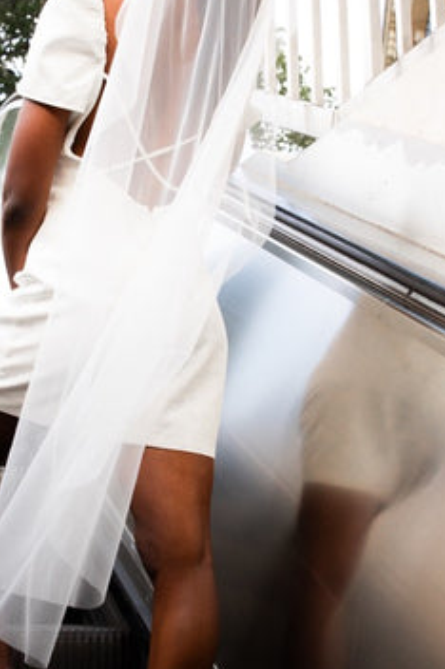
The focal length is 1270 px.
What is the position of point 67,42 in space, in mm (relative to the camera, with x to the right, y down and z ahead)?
(-262, -495, 2107)

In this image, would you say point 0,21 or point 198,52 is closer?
point 198,52

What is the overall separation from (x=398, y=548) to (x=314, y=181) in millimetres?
930

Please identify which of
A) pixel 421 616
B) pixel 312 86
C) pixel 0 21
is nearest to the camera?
pixel 421 616

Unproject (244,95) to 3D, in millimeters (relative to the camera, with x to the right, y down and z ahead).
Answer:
(39, -411, 2164)

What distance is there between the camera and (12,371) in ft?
7.30

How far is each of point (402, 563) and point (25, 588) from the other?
1.89 ft

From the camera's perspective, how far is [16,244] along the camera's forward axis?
89.6 inches

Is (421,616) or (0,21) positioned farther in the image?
(0,21)

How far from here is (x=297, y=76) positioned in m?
4.39

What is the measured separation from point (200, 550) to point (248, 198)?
72 centimetres

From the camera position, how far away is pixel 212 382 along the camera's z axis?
212 centimetres

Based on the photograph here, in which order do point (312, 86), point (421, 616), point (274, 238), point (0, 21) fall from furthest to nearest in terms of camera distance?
1. point (0, 21)
2. point (312, 86)
3. point (274, 238)
4. point (421, 616)

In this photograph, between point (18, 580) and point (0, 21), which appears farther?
point (0, 21)

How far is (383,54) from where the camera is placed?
3.80 m

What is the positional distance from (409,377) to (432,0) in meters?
1.62

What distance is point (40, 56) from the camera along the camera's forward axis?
6.96ft

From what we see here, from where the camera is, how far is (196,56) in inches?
84.7

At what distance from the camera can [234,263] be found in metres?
3.01

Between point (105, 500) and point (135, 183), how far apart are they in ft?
1.76

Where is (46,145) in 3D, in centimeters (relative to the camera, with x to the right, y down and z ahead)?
(-30, -32, 215)

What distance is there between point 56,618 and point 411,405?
648mm

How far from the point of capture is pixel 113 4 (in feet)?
7.02
